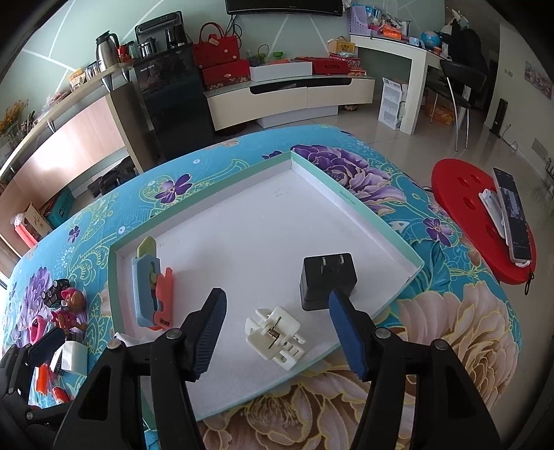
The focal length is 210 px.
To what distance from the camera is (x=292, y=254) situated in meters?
0.221

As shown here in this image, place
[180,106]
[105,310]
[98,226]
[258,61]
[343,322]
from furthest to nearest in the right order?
[258,61], [180,106], [98,226], [105,310], [343,322]

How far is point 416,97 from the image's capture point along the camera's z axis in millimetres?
1016

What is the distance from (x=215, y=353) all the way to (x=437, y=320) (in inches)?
8.41

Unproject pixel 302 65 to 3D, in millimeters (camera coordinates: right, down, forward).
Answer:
(176, -1138, 1052)

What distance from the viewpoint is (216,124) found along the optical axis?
112.4cm

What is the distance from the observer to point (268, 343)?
13.1 centimetres

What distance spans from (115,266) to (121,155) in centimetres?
149.8

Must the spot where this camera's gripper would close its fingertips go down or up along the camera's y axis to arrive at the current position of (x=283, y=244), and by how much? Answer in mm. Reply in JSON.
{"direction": "up", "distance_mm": 29}

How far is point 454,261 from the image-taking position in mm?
187

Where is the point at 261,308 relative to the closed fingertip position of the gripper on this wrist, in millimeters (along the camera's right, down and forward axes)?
(-15, 29, 61)

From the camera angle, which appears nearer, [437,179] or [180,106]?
[437,179]

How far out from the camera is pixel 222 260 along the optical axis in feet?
0.739

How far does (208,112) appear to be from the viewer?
1.020m

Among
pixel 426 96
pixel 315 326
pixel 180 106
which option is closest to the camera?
pixel 315 326

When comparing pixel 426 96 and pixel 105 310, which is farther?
pixel 426 96

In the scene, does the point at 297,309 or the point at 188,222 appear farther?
the point at 188,222

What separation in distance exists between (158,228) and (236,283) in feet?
0.448

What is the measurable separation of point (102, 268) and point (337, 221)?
33.7cm

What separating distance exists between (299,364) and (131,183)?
0.414m

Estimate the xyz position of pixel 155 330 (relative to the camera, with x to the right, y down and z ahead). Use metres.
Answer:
(-0.124, 0.096, 0.179)

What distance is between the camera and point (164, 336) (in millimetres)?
70

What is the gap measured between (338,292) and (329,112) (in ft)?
5.489

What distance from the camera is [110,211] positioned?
0.299 metres

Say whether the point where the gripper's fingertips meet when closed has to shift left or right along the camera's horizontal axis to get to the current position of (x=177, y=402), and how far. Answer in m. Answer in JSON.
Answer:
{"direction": "left", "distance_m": 0.029}

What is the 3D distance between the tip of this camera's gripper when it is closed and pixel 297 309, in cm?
6.6

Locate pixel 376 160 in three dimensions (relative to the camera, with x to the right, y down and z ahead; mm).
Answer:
(172, -132, 316)
